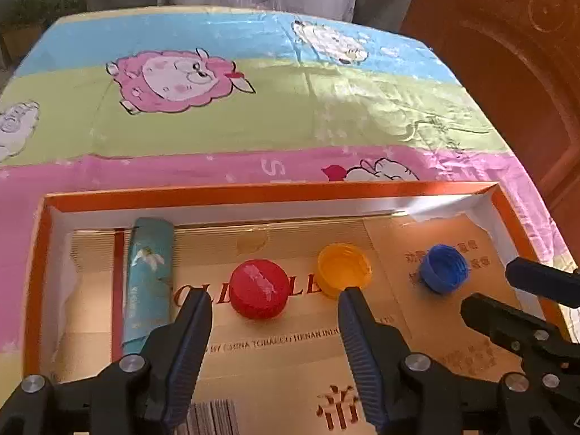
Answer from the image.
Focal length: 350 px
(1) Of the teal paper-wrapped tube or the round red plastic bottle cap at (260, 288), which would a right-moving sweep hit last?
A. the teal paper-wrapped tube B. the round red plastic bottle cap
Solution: B. the round red plastic bottle cap
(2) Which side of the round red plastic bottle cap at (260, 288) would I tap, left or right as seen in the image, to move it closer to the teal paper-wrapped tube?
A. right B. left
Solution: A. right
